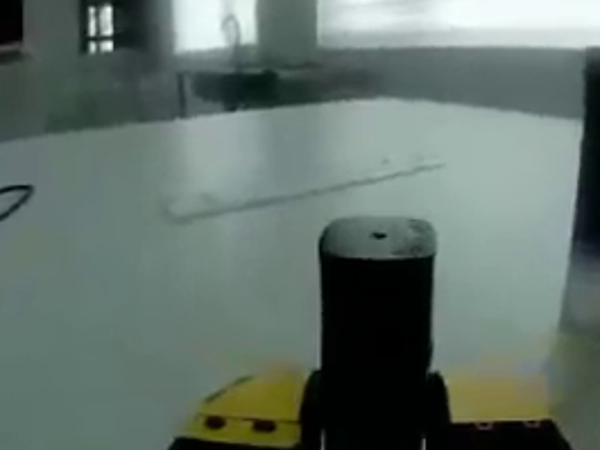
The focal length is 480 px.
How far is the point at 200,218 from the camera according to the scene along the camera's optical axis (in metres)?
0.372

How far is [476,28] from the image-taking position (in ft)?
4.535

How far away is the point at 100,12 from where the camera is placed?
439.2 cm

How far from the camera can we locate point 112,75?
3.757 feet

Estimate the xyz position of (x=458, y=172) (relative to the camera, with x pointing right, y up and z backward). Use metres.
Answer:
(0.156, 0.050, -0.456)

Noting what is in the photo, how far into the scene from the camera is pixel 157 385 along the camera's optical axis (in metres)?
0.183

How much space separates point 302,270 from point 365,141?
1.267 ft

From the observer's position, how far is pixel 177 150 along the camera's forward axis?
2.103 feet

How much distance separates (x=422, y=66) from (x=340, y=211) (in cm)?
144.2

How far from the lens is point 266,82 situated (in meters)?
1.769

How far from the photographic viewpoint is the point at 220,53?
3.042m

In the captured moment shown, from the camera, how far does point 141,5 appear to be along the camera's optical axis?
4549 millimetres

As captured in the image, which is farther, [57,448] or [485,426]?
[57,448]

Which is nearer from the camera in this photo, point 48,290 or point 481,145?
point 48,290

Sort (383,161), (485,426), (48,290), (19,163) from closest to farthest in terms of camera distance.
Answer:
(485,426)
(48,290)
(383,161)
(19,163)

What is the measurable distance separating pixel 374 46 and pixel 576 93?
897 millimetres

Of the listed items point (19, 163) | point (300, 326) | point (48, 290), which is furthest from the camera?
point (19, 163)

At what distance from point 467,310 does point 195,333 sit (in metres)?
0.129

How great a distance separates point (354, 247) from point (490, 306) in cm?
14.7

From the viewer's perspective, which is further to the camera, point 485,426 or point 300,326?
point 300,326

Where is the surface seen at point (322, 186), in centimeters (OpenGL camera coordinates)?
(2.1, 3.5, -43.9)

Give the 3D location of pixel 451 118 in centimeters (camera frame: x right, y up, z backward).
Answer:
(26.1, 18.2, -78.6)

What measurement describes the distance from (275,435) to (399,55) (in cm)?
180.5
